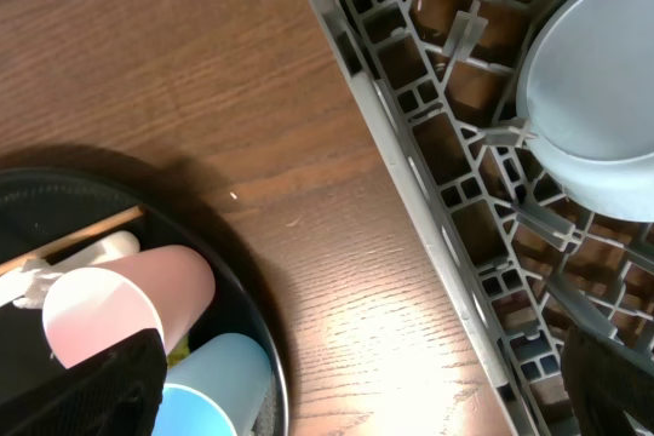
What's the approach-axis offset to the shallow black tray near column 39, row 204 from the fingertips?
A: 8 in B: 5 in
A

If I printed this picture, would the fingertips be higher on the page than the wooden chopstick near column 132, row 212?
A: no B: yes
A

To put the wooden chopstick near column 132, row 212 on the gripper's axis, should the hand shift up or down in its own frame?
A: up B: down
B

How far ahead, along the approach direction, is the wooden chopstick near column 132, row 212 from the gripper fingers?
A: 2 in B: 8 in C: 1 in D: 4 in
B

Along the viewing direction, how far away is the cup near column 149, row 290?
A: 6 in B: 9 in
B

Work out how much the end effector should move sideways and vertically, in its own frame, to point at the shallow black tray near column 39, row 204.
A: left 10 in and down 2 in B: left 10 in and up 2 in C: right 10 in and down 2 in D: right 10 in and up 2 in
A

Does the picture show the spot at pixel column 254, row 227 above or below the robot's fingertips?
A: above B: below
A

